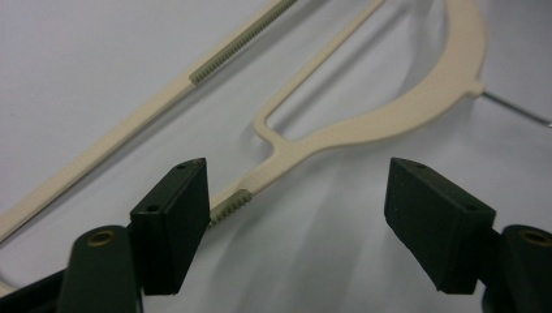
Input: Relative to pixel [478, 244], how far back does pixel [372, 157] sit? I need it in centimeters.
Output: 7.2 cm
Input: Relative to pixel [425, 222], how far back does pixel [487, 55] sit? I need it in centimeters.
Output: 9.0 cm
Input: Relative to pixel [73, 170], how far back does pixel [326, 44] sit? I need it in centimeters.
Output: 3.4 cm
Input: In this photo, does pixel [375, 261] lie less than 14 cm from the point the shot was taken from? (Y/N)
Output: Y
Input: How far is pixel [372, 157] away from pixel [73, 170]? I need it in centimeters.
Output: 15.4 cm
